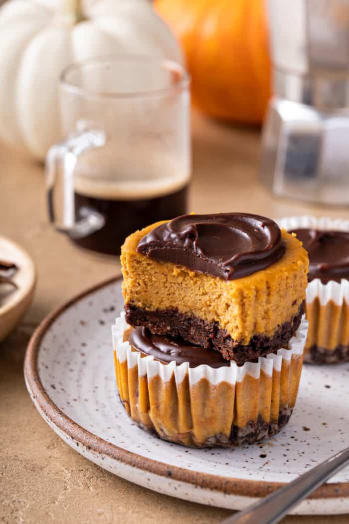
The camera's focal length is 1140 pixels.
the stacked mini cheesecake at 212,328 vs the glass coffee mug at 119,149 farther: the glass coffee mug
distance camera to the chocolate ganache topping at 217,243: 37.7 centimetres
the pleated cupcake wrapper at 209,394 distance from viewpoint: 37.9 centimetres
